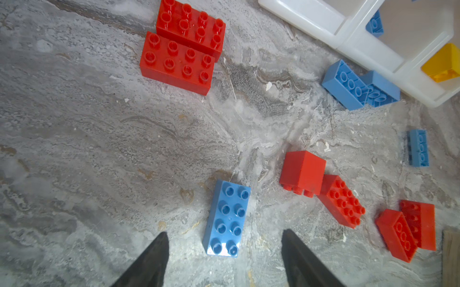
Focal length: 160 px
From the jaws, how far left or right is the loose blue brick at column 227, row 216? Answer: Roughly 0.4 centimetres to the right.
